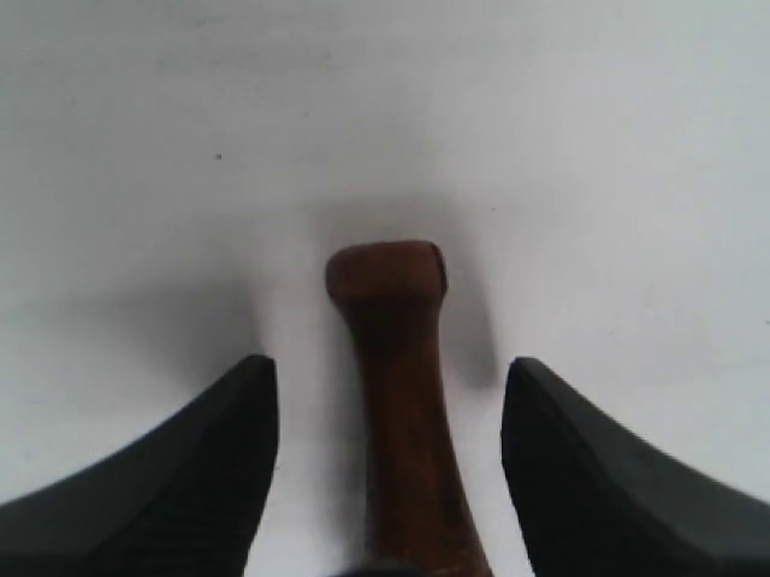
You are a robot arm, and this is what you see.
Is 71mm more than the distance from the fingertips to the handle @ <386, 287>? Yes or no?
yes
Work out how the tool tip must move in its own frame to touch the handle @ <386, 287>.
1mm left; 26mm up; 13mm forward
